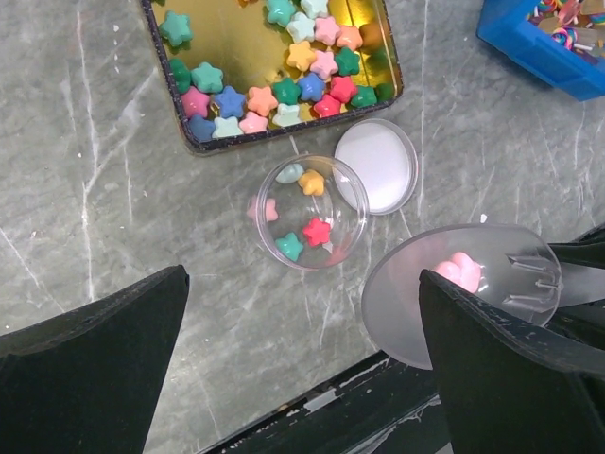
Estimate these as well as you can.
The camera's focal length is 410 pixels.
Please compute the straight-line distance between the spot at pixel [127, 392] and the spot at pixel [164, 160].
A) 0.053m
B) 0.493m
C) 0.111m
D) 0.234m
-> D)
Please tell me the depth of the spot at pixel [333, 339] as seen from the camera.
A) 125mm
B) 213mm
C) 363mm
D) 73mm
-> C)
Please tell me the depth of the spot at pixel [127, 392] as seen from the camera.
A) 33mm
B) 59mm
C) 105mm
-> C)
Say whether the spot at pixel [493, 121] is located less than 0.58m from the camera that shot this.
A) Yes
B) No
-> A)
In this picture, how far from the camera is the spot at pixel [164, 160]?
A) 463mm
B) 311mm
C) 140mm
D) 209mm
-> B)
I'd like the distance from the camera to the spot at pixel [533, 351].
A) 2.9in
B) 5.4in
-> A)
